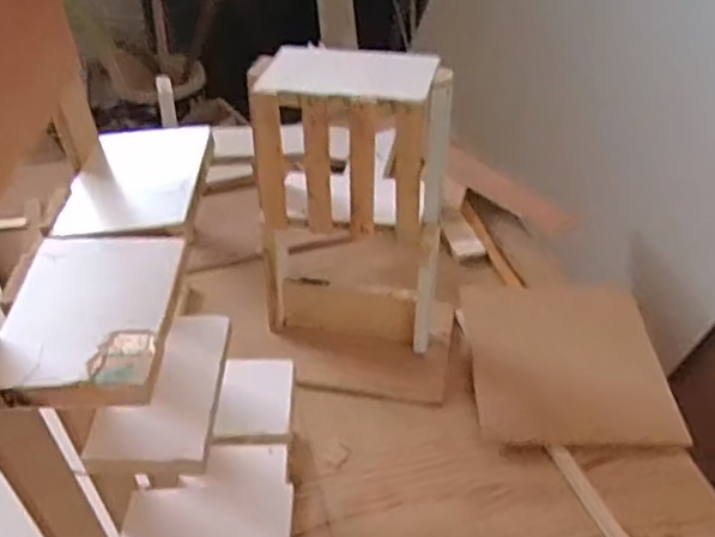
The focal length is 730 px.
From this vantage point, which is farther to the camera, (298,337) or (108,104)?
(108,104)

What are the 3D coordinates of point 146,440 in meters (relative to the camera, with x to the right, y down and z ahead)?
(-0.160, 0.130, 0.550)

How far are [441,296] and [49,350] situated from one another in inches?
26.57

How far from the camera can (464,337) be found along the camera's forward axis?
0.994 meters

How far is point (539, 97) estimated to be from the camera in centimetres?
199.1

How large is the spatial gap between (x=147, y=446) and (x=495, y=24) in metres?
1.802

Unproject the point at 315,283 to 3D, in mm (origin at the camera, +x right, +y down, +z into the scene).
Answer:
(-56, 20, 969)

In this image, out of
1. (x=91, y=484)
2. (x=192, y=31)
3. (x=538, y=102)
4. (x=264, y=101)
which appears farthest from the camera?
(x=192, y=31)

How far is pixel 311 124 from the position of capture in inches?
29.59

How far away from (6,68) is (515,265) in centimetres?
82.3

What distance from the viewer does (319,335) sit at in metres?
0.993

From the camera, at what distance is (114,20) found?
2.323m

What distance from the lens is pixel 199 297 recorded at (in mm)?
1063

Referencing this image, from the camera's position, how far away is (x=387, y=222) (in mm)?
809

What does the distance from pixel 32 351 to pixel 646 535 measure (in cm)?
64.8

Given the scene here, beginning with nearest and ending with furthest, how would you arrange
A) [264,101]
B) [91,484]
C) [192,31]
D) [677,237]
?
[91,484] → [264,101] → [677,237] → [192,31]

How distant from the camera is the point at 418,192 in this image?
31.05 inches

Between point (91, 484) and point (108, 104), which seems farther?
point (108, 104)

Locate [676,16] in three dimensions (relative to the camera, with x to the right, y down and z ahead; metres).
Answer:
(0.697, -0.552, 1.587)

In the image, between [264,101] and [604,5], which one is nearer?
[264,101]

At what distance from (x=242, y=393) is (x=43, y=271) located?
0.321 meters

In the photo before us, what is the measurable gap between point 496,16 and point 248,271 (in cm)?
131.8

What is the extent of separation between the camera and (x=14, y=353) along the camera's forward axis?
424mm
